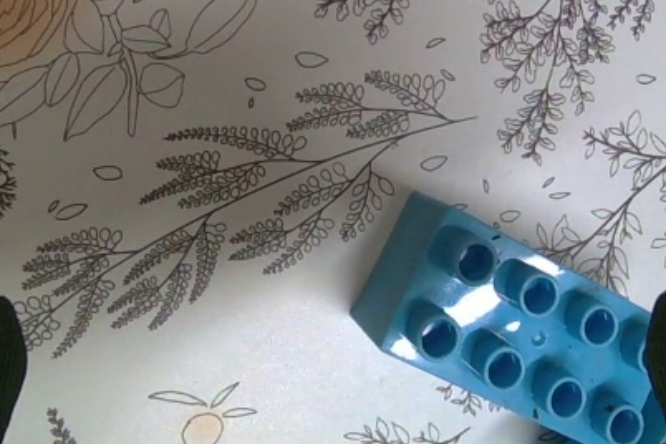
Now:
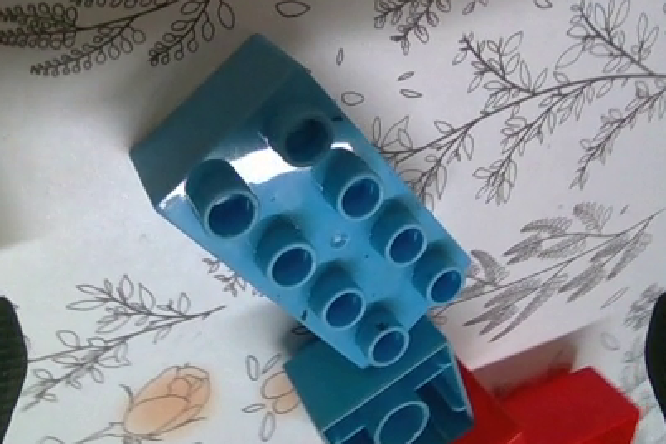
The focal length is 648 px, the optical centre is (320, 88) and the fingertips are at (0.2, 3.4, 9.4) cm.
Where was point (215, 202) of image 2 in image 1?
[423, 332]
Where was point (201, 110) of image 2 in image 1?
[390, 263]
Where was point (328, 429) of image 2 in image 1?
out of view
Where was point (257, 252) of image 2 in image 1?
[472, 365]
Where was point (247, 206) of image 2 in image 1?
[449, 328]
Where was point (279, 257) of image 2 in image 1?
[490, 364]
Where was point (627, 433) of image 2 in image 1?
out of view
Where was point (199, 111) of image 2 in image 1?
[389, 265]
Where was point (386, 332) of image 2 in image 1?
[617, 412]
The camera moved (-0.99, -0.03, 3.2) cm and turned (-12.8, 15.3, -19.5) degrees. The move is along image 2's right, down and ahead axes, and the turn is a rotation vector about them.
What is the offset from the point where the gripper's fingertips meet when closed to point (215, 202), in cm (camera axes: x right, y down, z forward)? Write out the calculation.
In image 1: (423, 332)
Lens distortion: small, but the point shifts too little to triangulate reliably
Depth by eye ≈ 9.6 cm
Right of the camera = (x − centre x) × depth / focal length = (215 − 320) × 9.6 / 648 = -1.6 cm
Down from the camera = (y − centre y) × depth / focal length = (202 − 88) × 9.6 / 648 = 1.7 cm
Offset = (right, down, depth) − fingertips = (-1.6, 1.7, 9.6) − (0.2, 3.4, 9.4) = (-1.8, -1.7, 0.2) cm
Between the fingers? maybe
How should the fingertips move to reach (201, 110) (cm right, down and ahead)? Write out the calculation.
In image 1: (390, 263)
Lens distortion: small
Corrected for the turn = (390, 263) rotated by (12.8, -15.3, 19.5) degrees = (182, 101)
Shift in x = 182 − 201 = -19 px
Pixels from centre = 182 − 320 = -138 px
Depth = (focal length × move right − pixels from centre × move ahead) / shift = (648 × (-0.99) − (-138) × 3.2) / (-19) = (-641.52 − (-441.6)) / (-19) = -199.92 / (-19) = 10.5 cm
Right of the camera = (x − centre x) × depth / focal length = (201 − 320) × 10.5 / 648 = -1.9 cm
Down from the camera = (y − centre y) × depth / focal length = (110 − 88) × 10.5 / 648 = 0.4 cm
Offset = (right, down, depth) − fingertips = (-1.9, 0.4, 10.5) − (0.2, 3.4, 9.4) = (-2.1, -3.0, 1.1) cm
Between the fingers? no
